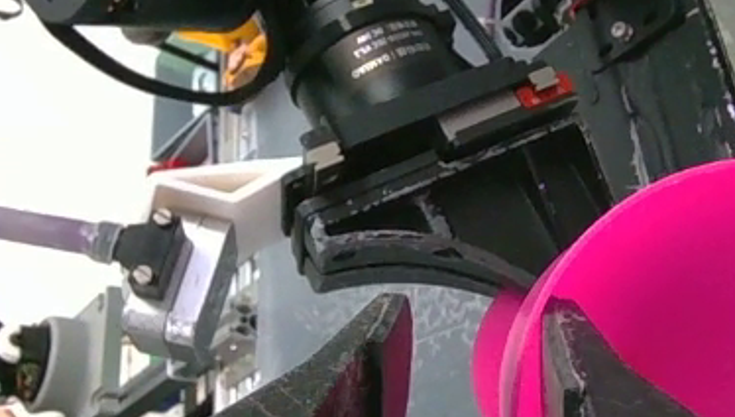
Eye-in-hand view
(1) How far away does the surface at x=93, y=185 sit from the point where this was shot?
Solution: 296.3 cm.
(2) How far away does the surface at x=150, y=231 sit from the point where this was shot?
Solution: 26.3 cm.
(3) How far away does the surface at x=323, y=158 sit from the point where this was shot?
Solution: 25.7 cm.
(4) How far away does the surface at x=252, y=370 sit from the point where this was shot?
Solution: 79.4 cm.
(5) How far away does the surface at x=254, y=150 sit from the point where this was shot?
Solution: 90.2 cm.
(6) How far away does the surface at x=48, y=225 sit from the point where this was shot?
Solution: 26.8 cm.
